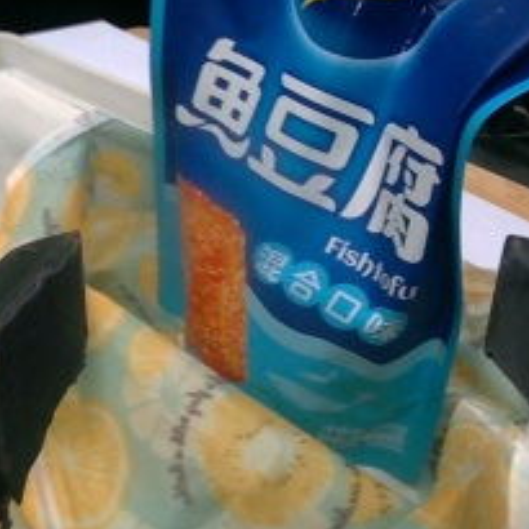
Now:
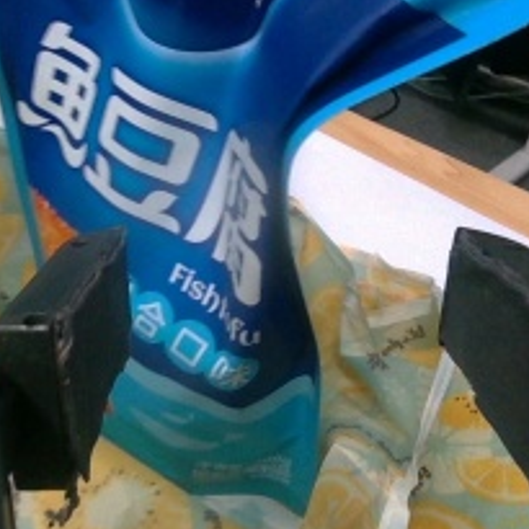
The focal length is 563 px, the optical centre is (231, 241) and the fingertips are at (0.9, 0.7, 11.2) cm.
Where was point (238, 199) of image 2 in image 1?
[403, 175]
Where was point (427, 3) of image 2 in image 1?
out of view
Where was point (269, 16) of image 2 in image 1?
[430, 30]
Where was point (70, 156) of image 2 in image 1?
[231, 149]
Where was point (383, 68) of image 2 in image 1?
out of view
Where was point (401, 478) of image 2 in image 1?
[522, 433]
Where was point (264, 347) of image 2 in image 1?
[416, 302]
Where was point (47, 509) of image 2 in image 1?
[210, 450]
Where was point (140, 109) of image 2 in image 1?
[309, 106]
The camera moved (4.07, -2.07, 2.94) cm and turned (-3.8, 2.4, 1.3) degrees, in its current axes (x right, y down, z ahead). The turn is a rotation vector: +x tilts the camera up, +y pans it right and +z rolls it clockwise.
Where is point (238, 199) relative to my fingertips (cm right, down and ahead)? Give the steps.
Match in image 1: (403, 175)
Lens distortion: small
Corrected for the turn = (403, 175) rotated by (3.8, -2.4, -1.3) degrees = (377, 134)
Shift in x = 377 - 238 = 139 px
Pixels from centre = 377 - 231 = 146 px
Depth = (focal length * move right - pixels from centre * move ahead) / shift = (563 * 4.07 - 146 * 2.94) / 139 = (2291.41 - 429.24) / 139 = 1862.17 / 139 = 13.4 cm
Right of the camera = (x - centre x) * depth / focal length = (238 - 231) * 13.4 / 563 = 0.2 cm
Down from the camera = (y - centre y) * depth / focal length = (199 - 241) * 13.4 / 563 = -1.0 cm
From the fingertips = (right, down, depth) - fingertips = (0.2, -1.0, 13.4) - (0.9, 0.7, 11.2) = (-0.7, -1.7, 2.2) cm
Between the fingers? no
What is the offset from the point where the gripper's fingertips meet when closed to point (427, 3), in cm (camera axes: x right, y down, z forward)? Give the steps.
Match in image 1: out of view, so can't triangulate
Depth ~ 10.0 cm
Right of the camera = (x - centre x) * depth / focal length = (427 - 231) * 10.0 / 563 = 3.5 cm
Down from the camera = (y - centre y) * depth / focal length = (3 - 241) * 10.0 / 563 = -4.2 cm
From the fingertips = (right, down, depth) - fingertips = (3.5, -4.2, 10.0) - (0.9, 0.7, 11.2) = (2.6, -4.9, -1.2) cm
Between the fingers? no
